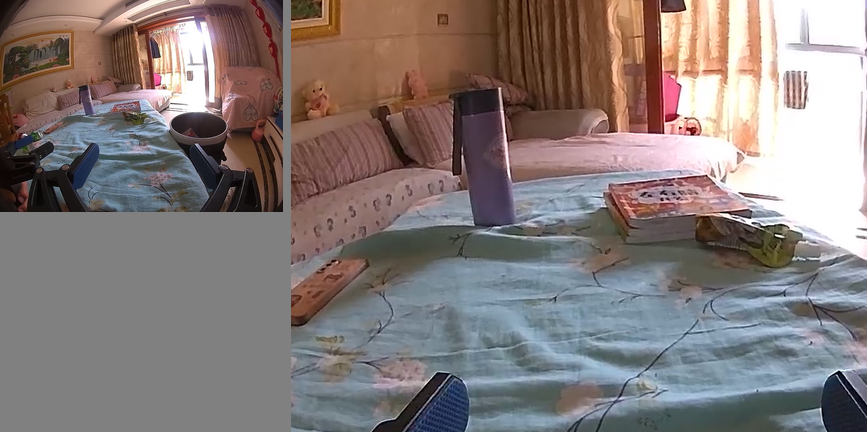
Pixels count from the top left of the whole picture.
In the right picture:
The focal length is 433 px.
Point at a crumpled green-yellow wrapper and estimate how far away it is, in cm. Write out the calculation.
Pixel: (748, 237)
Opposite edges: (696, 232), (795, 249)
Apparent span = √((795 − 696)² + (249 − 232)²) = 100 px
True span ≈ 11.1 cm
Distance from the camera = focal length × true span ÷ apparent span = 433 × 11.1 ÷ 100 = 48.1 cm
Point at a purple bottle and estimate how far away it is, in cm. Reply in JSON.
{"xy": [487, 156], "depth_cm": 52.9}
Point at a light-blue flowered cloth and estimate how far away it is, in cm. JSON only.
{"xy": [661, 351], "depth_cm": 30.6}
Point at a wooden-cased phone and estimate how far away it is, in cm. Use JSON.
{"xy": [318, 292], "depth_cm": 39.6}
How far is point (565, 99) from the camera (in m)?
2.72
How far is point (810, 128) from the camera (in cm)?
334.2
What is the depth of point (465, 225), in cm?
53.9
